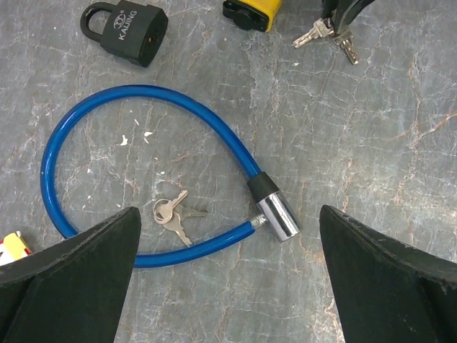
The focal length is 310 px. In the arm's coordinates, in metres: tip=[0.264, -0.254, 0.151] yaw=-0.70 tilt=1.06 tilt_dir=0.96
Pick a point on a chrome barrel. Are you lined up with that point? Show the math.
Chrome barrel: at (279, 216)
Where the gripper would land if it went straight down: (252, 219)
Offset right in the picture ≈ 0.023 m
Offset up in the picture ≈ 0.002 m
Picture right, in the arm's axes = (cos(yaw), sin(yaw)) = (cos(-0.70), sin(-0.70)) = (0.765, -0.644)
Picture up, in the arm's axes = (-sin(yaw), cos(yaw)) = (0.644, 0.765)
Move = offset right * picture right + offset up * picture up = 0.023 * (0.765, -0.644) + 0.002 * (0.644, 0.765) = (0.019, -0.013) m
Goal = tip + move = (0.264, -0.254) + (0.019, -0.013) = (0.283, -0.267) m
Length of the move = sqrt(0.019^2 + (-0.013)^2) = 0.023 m
Lined up (within 0.02 m)? 0.023 >= 0.02, so no
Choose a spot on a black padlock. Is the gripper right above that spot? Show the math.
Black padlock: at (127, 30)
Where the gripper would land if it went straight down: (252, 219)
Offset right in the picture ≈ -0.114 m
Offset up in the picture ≈ 0.179 m
Picture right, in the arm's axes = (cos(yaw), sin(yaw)) = (cos(-0.70), sin(-0.70)) = (0.765, -0.644)
Picture up, in the arm's axes = (-sin(yaw), cos(yaw)) = (0.644, 0.765)
Move = offset right * picture right + offset up * picture up = -0.114 * (0.765, -0.644) + 0.179 * (0.644, 0.765) = (0.028, 0.210) m
Goal = tip + move = (0.264, -0.254) + (0.028, 0.210) = (0.292, -0.044) m
Length of the move = sqrt(0.028^2 + 0.210^2) = 0.212 m
Lined up (within 0.02 m)? 0.212 >= 0.02, so no
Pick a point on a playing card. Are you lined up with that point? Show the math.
Playing card: at (0, 255)
Where the gripper would land if it went straight down: (252, 219)
Offset right in the picture ≈ -0.234 m
Offset up in the picture ≈ -0.031 m
Picture right, in the arm's axes = (cos(yaw), sin(yaw)) = (cos(-0.70), sin(-0.70)) = (0.765, -0.644)
Picture up, in the arm's axes = (-sin(yaw), cos(yaw)) = (0.644, 0.765)
Move = offset right * picture right + offset up * picture up = -0.234 * (0.765, -0.644) + (-0.031) * (0.644, 0.765) = (-0.199, 0.127) m
Goal = tip + move = (0.264, -0.254) + (-0.199, 0.127) = (0.065, -0.127) m
Length of the move = sqrt((-0.199)^2 + 0.127^2) = 0.236 m
Lined up (within 0.02 m)? 0.236 >= 0.02, so no
